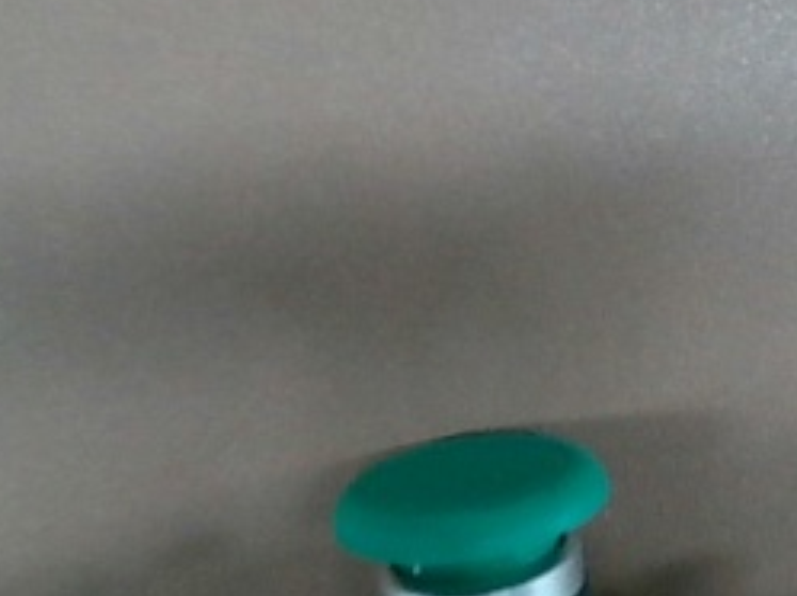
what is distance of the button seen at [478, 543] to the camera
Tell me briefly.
About 6 inches from the camera.
